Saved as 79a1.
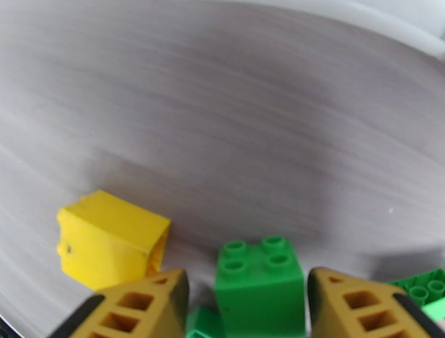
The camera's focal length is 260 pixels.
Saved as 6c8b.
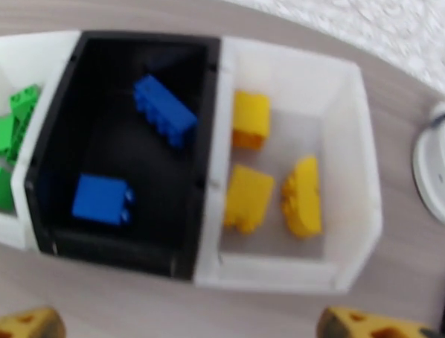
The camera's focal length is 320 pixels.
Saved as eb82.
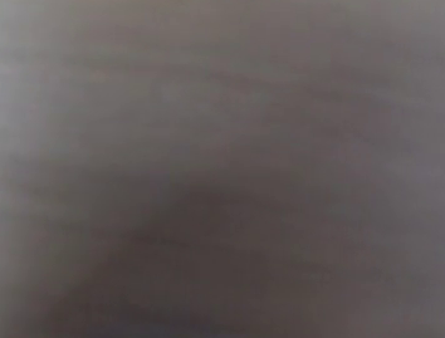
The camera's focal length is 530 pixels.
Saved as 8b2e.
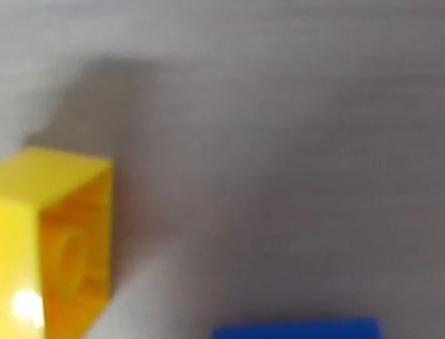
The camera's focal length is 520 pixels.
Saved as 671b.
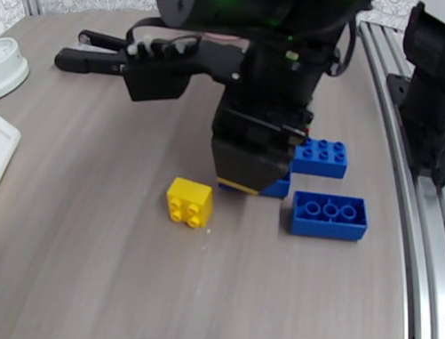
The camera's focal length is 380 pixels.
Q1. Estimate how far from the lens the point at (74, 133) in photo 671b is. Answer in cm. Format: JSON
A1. {"result_cm": 39.6}

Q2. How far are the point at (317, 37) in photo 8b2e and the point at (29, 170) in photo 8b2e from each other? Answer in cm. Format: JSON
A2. {"result_cm": 5.5}

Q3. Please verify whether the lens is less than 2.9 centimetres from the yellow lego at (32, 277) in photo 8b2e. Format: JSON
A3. {"result": false}

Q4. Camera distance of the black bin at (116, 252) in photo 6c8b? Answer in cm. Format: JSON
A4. {"result_cm": 19.9}

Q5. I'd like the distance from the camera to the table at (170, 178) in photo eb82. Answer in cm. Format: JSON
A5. {"result_cm": 6.5}

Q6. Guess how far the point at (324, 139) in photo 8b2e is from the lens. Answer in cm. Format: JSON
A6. {"result_cm": 9.0}

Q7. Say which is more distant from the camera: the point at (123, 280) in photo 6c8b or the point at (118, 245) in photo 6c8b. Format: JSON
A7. {"result": "point at (123, 280) in photo 6c8b"}

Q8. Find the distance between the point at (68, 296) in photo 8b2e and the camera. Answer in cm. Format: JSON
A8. {"result_cm": 8.3}

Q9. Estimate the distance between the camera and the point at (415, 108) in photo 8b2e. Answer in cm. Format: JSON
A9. {"result_cm": 8.6}

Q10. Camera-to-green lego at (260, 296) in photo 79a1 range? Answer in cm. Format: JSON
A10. {"result_cm": 7.8}

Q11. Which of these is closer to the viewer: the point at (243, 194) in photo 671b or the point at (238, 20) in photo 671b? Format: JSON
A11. {"result": "point at (238, 20) in photo 671b"}

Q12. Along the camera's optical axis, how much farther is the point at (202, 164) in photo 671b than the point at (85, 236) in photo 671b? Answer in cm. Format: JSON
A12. {"result_cm": 6.3}

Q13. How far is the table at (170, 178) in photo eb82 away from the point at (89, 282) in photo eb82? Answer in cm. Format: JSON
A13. {"result_cm": 2.0}

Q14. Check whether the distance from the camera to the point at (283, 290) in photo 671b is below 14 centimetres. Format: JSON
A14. {"result": false}

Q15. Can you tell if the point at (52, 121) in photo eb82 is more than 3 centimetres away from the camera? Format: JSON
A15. {"result": true}

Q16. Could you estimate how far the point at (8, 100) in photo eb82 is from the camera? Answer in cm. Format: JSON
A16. {"result_cm": 5.9}

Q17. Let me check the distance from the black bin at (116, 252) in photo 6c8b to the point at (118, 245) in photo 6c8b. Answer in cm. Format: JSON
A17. {"result_cm": 0.6}

